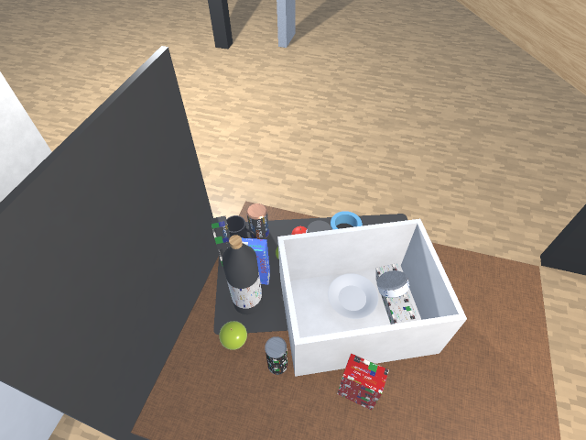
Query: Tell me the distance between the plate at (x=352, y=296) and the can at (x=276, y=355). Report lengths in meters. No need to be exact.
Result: 0.33
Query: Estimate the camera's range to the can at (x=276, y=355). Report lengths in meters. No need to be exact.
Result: 0.92
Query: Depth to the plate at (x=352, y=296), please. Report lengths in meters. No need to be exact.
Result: 1.15
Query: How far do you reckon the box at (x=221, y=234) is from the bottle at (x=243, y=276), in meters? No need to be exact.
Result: 0.19
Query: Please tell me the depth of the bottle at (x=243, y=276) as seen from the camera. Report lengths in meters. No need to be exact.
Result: 0.96
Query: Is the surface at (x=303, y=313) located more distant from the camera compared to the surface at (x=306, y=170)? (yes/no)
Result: No
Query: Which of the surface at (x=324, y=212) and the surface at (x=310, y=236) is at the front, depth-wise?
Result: surface at (x=310, y=236)
